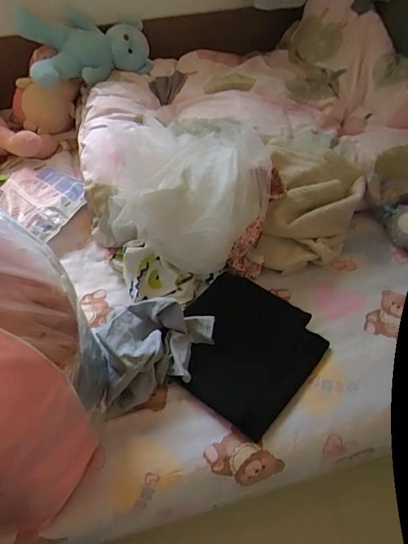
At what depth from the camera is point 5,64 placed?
1080mm

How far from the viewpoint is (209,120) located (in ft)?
3.23

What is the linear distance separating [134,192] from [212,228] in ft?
0.56

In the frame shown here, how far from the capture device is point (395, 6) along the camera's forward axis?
118.1 cm

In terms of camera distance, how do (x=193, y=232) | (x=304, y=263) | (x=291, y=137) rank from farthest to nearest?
(x=291, y=137), (x=304, y=263), (x=193, y=232)

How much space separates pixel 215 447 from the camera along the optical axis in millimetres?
645

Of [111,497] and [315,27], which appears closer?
[111,497]

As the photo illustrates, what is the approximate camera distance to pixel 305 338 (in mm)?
750

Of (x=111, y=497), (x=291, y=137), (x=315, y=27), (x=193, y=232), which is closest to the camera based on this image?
(x=111, y=497)

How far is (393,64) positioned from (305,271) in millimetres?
662

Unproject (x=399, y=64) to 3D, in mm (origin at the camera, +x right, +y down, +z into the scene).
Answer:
(542, -575, 1091)

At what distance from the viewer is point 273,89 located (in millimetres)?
1130

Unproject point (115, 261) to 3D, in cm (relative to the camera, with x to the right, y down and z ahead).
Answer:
(-19.1, -2.3, 85.0)

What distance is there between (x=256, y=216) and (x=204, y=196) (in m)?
0.12

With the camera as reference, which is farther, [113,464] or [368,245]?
[368,245]

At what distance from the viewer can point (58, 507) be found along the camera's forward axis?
1.953 feet

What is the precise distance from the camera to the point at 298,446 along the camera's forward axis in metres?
0.65

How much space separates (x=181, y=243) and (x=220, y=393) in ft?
0.96

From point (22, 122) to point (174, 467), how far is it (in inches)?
39.67

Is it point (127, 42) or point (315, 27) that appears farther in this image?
point (315, 27)

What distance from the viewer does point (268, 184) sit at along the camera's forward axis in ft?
2.67

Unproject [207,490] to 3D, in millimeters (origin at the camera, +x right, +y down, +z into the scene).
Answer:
(6, 364, 656)

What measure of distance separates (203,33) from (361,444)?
1.25 m
